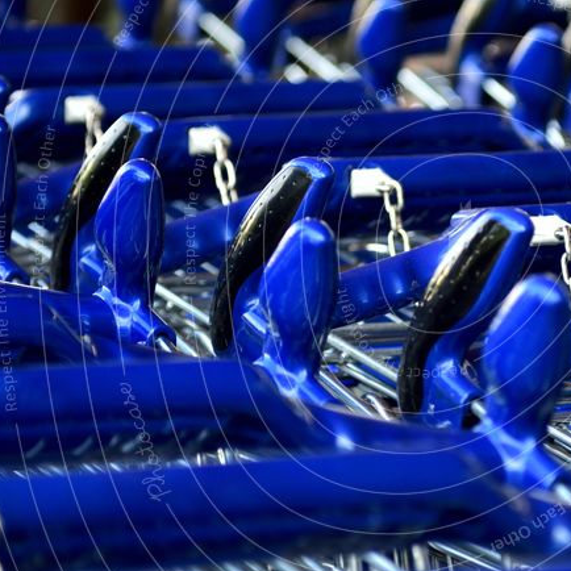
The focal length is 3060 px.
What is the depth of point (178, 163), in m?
2.656
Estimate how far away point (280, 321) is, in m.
2.123
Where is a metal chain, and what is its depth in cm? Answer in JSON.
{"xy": [570, 265], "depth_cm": 237.5}
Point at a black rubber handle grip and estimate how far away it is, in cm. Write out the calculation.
Location: (255, 245)
Edge pixels: (211, 341), (296, 166)
Span in the image = √((296 − 211)² + (341 − 166)²) = 195 px
Actual span ≈ 14.2 cm
Distance = focal length × actual span / span in the image = 3060 × 14.2 / 195 = 222.8 cm
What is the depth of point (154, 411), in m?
1.940
